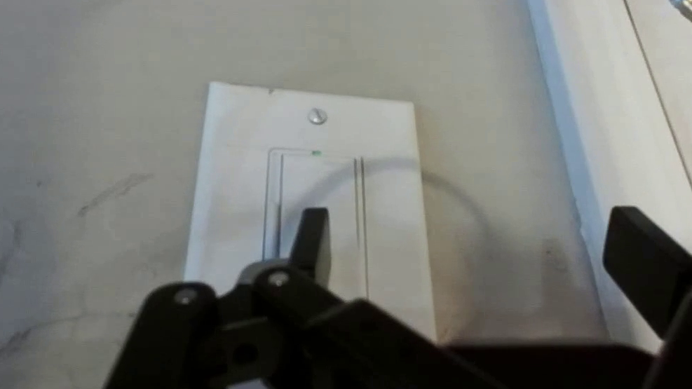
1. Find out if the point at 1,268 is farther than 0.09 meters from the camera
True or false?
True.
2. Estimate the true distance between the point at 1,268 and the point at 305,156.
About 0.099 meters apart.
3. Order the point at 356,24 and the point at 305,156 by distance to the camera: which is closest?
That's the point at 305,156.
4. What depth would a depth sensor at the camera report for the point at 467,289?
The depth is 0.186 meters.
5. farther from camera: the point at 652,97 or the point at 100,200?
The point at 652,97 sits farther back.
